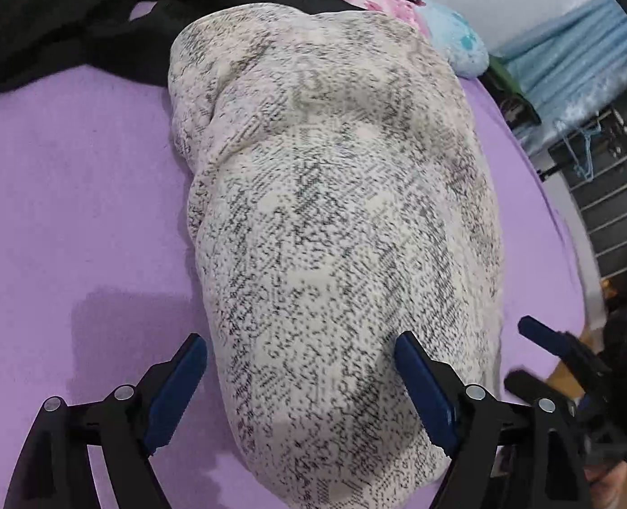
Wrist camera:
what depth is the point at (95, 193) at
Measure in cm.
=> 17.2 centimeters
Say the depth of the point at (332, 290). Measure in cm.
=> 10.9 centimeters
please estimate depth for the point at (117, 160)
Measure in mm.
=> 190 millimeters
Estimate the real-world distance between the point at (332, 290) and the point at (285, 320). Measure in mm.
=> 22 millimeters
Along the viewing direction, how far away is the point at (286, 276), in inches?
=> 4.4 inches
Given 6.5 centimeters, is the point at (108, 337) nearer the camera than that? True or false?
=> false
